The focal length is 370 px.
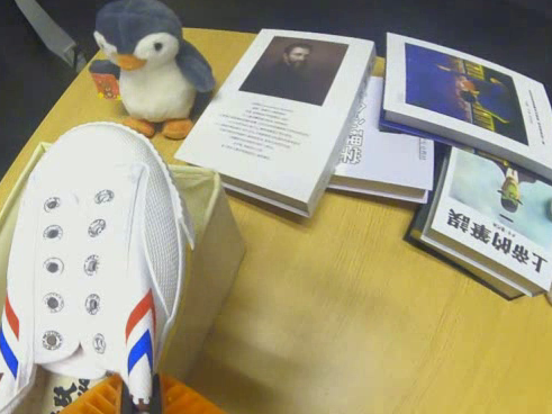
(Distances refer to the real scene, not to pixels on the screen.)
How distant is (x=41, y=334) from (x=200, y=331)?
241 mm

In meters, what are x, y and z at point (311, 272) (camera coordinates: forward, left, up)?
(0.411, -0.043, -0.082)

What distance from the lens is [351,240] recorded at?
42.7 centimetres

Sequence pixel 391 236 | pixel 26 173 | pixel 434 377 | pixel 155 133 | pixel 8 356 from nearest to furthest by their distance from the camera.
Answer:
1. pixel 8 356
2. pixel 26 173
3. pixel 434 377
4. pixel 391 236
5. pixel 155 133

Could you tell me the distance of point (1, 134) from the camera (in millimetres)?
811

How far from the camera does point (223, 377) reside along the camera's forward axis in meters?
0.356

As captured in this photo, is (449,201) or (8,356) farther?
(449,201)

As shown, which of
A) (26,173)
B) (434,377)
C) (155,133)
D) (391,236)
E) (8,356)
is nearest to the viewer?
(8,356)

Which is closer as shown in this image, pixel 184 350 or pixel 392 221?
pixel 184 350

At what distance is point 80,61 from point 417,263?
1.198m

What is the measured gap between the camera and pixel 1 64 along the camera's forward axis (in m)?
0.731

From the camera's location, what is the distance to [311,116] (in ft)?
1.324

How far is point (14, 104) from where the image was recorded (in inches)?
32.13

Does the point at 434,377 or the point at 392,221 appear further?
the point at 392,221

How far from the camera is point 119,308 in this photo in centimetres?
11.9

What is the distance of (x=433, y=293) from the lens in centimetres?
38.9

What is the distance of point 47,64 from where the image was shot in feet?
2.921

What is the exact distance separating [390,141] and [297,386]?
1.041 ft

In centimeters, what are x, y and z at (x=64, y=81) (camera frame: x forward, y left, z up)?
(97.4, 63.1, 48.0)

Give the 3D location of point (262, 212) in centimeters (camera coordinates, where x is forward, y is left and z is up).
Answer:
(45.1, 1.6, -0.7)

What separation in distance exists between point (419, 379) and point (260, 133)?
1.166ft

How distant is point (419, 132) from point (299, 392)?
345 millimetres

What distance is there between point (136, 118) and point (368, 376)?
0.491 metres
